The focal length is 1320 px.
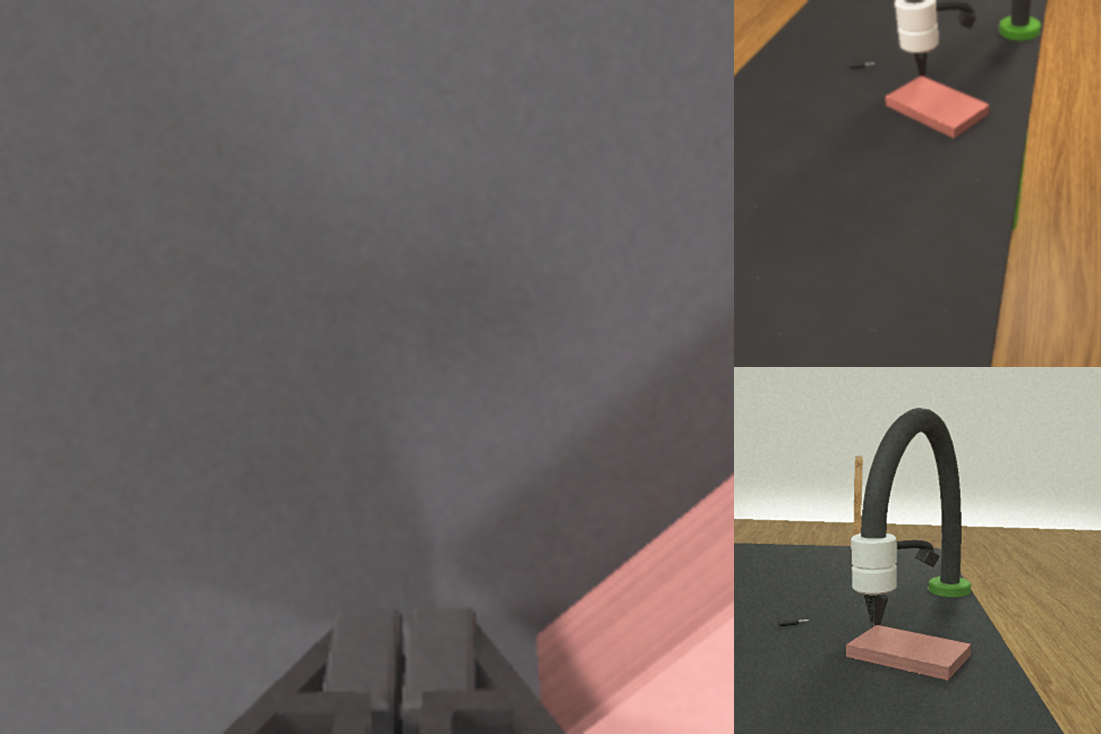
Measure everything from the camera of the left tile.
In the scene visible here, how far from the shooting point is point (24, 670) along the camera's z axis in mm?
144

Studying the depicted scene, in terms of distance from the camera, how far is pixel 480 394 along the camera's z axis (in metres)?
0.128

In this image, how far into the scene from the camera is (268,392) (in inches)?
5.10

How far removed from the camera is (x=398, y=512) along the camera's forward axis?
0.438 feet

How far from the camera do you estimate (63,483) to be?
0.135 m

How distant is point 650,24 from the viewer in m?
0.113

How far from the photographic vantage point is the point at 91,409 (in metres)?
0.132

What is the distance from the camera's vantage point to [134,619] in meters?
0.141

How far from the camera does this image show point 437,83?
117mm
